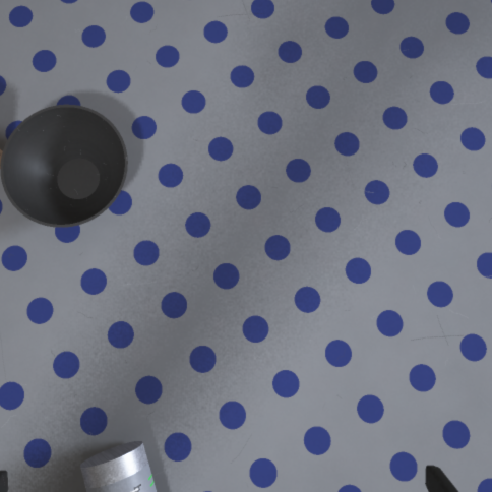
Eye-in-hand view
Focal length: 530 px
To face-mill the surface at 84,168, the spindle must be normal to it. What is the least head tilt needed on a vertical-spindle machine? 0 degrees
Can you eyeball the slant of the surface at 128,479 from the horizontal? 30 degrees
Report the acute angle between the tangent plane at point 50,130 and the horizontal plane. 57 degrees
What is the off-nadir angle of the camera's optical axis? 8 degrees
